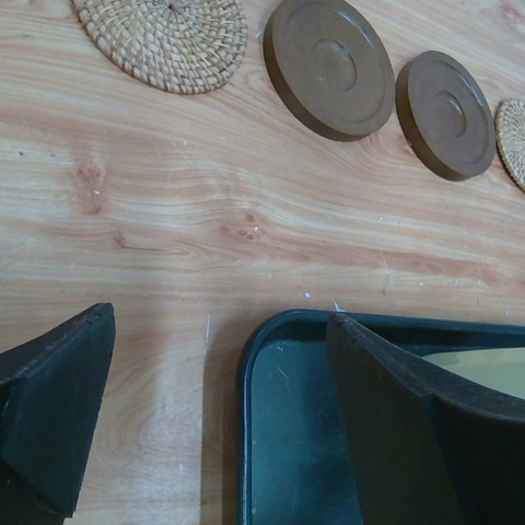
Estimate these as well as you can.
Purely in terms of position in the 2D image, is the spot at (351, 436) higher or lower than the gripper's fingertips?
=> lower
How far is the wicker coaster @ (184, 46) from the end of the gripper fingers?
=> 175 mm
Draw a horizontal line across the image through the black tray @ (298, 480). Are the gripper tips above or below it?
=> above
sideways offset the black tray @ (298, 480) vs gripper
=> right: 43 mm
